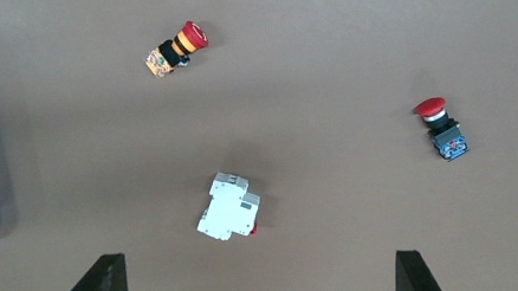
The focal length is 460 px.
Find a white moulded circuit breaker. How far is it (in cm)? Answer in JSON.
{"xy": [232, 211], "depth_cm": 58.9}
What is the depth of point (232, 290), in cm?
64.3
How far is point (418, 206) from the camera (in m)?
0.62
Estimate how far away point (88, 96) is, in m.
0.60
